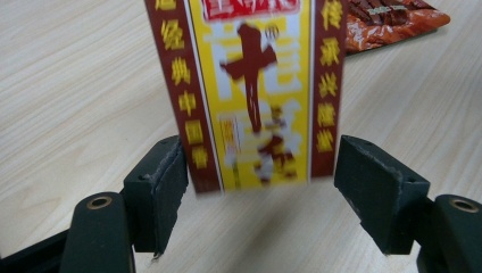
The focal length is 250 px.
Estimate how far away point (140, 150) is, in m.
0.167
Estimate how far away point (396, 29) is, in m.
0.210
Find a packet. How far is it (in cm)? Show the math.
Pixel: (251, 52)
Edges: (169, 96), (339, 96)
Size in the image = 339 - 169 = 170 px
Physical size ~ 5.1 cm
Depth = focal length * physical size / size in the image = 250 * 5.1 / 170 = 7.5 cm
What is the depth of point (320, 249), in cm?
13.2
